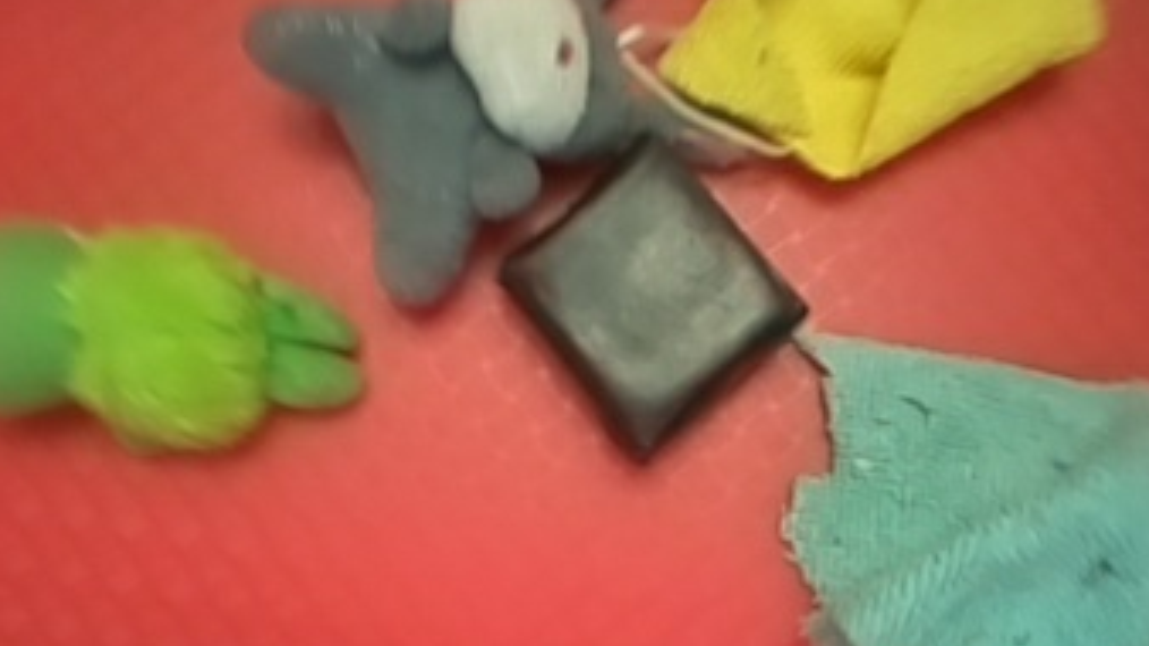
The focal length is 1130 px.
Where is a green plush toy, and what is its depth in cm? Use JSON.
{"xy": [147, 328], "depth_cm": 20.1}
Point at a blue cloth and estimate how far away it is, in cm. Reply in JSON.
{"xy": [1001, 542], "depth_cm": 20.7}
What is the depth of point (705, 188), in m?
0.209
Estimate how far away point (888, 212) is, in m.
0.230
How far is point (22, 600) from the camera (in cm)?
22.9
